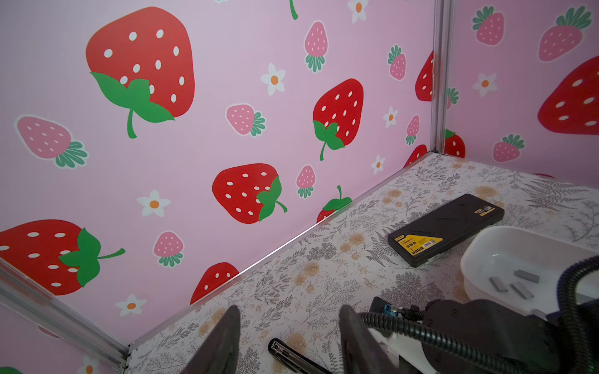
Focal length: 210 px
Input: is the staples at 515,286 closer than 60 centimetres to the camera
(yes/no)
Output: yes
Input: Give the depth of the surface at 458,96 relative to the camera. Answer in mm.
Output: 690 millimetres
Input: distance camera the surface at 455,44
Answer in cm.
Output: 63.5 centimetres
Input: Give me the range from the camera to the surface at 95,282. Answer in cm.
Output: 48.6 centimetres
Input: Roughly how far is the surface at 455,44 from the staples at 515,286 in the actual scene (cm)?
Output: 64.5 centimetres
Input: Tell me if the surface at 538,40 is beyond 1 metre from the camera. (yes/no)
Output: no
